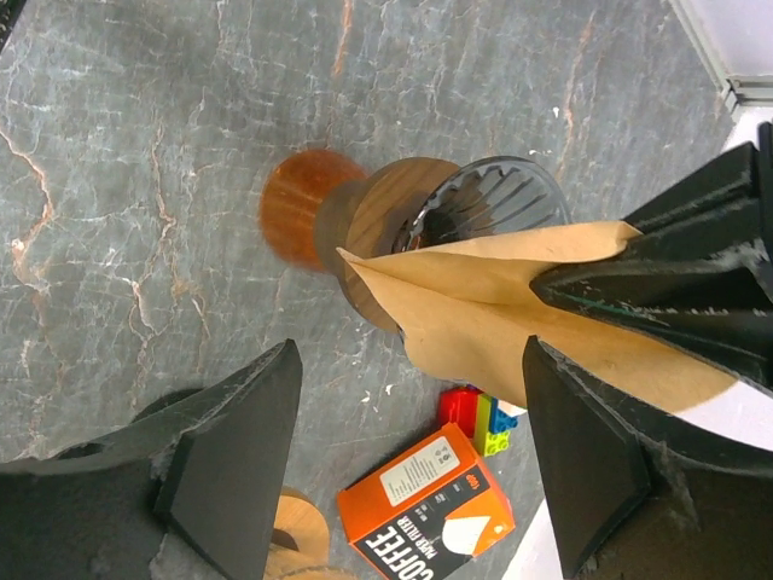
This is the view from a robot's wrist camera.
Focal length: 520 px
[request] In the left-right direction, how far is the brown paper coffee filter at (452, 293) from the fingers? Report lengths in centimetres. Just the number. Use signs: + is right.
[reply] +1.4
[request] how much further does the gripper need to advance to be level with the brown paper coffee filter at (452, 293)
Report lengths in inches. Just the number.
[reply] 1.4
